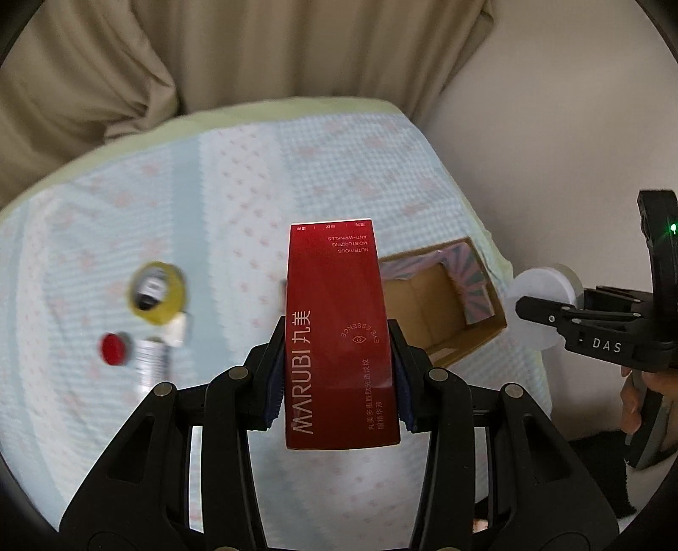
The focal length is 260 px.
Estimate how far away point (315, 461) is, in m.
0.307
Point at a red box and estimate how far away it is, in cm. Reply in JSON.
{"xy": [340, 393], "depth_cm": 7.9}
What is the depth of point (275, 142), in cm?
52.4
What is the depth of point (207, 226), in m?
0.422
